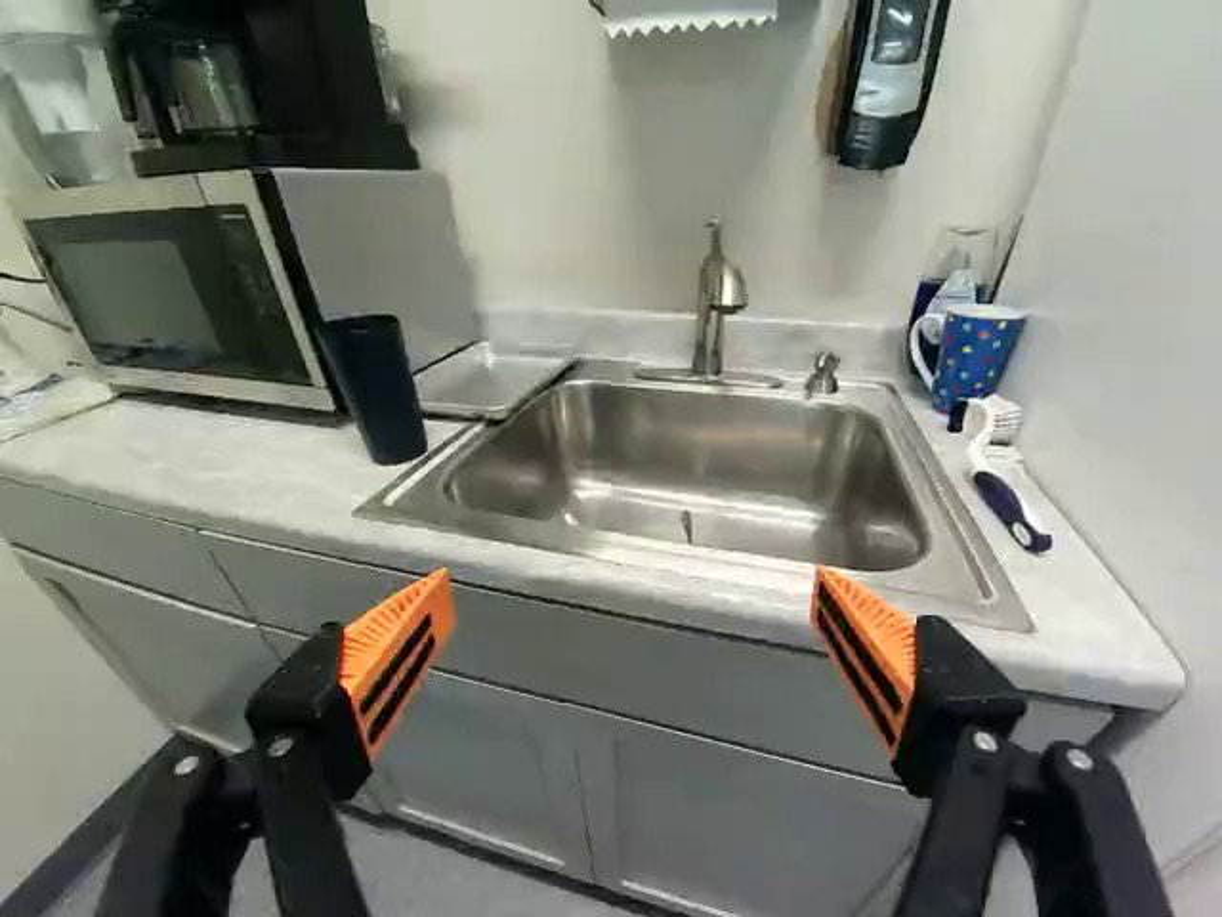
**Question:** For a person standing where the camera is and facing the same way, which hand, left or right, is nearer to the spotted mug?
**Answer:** Right.

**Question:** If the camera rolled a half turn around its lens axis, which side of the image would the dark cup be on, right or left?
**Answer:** Right.

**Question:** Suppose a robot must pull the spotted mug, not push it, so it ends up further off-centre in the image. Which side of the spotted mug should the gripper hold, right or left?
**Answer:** Right.

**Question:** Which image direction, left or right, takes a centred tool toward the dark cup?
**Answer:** Left.

